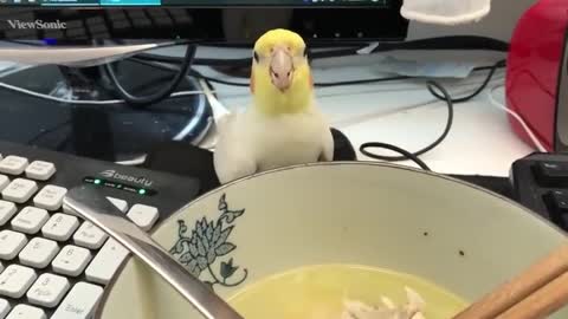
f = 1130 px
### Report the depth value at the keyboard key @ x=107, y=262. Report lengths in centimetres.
76.1 centimetres.

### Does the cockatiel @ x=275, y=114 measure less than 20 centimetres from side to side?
Yep.

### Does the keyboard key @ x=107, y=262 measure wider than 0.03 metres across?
Nope.

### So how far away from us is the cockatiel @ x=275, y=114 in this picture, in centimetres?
78.4 centimetres.

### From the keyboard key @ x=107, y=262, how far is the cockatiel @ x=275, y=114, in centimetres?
15.3 centimetres.

